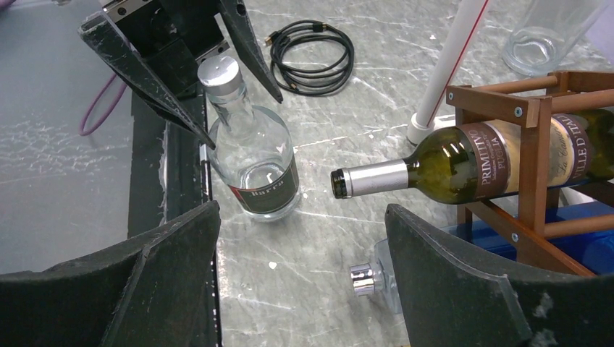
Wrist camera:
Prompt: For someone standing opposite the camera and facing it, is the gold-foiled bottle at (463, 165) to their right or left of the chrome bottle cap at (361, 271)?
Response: left

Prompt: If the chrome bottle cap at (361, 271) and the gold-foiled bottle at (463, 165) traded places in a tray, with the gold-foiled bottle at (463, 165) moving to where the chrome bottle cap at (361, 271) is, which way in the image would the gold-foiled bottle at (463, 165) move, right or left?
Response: left

